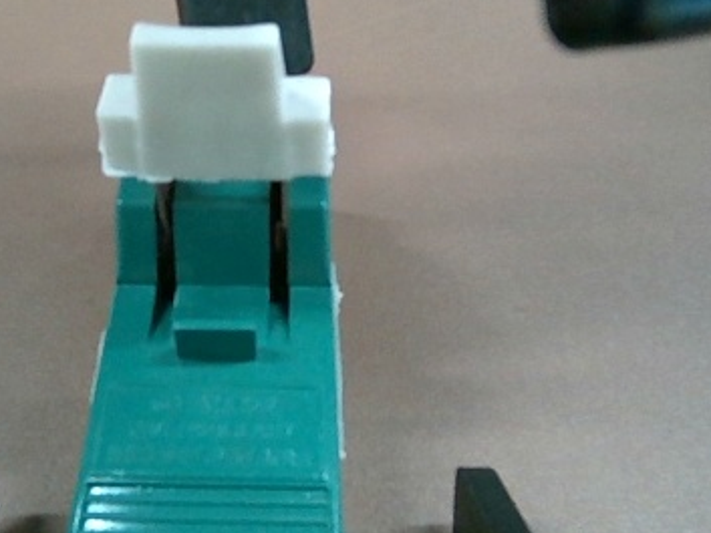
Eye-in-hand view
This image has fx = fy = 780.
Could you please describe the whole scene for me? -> A green plastic device with a white block-shaped piece at its top sits on the left, against a plain brownish surface. The green body has slots, faint raised lettering and horizontal ridges near the bottom. Dark parts poke in at the top and bottom edges of the picture.
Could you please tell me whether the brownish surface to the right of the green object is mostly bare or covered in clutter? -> Mostly bare
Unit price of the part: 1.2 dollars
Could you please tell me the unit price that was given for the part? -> 1.2 dollars
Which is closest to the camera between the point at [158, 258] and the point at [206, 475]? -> The point at [206, 475].
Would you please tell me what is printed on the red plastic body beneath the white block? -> The plastic body is actually green, and the faint raised lettering on it is too blurry to read.
